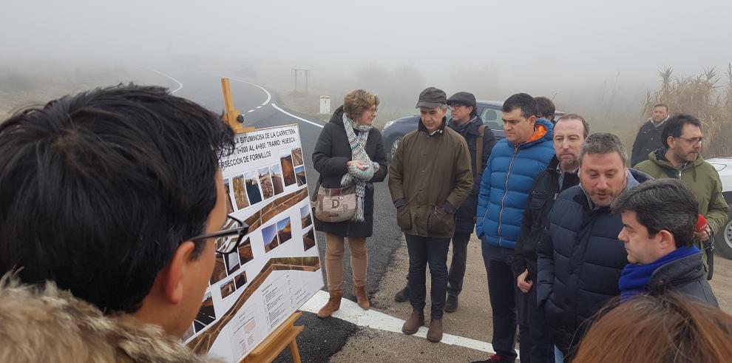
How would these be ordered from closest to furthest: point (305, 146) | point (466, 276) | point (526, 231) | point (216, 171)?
1. point (216, 171)
2. point (526, 231)
3. point (466, 276)
4. point (305, 146)

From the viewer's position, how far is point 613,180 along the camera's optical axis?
2.33 meters

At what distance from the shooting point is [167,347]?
0.82 m

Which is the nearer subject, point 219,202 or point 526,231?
point 219,202

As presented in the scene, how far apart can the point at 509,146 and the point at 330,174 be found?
4.92ft

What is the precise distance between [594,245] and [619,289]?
241 millimetres

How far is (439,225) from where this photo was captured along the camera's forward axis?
12.1 feet

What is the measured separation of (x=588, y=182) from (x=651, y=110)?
12.9 metres

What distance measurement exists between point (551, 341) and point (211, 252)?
8.04 ft

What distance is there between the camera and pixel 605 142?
2.41 meters

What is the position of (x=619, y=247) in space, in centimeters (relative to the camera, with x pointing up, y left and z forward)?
(-33, -128, 226)

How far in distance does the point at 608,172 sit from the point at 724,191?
5278 millimetres

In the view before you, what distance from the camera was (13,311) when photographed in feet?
2.27

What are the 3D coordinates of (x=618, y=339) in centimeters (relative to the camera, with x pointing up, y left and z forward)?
(-39, -62, 110)

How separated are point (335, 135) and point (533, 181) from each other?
5.64 ft

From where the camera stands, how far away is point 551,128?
3369 mm

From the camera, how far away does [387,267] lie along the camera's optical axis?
5.22 m

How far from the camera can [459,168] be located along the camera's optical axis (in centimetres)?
375

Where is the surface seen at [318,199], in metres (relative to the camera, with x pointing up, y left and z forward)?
(-0.16, 0.42, 3.97)

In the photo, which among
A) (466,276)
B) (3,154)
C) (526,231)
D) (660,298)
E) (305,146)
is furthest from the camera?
(305,146)

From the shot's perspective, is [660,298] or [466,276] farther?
[466,276]

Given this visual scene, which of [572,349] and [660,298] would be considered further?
[572,349]

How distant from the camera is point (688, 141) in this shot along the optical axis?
3.56m
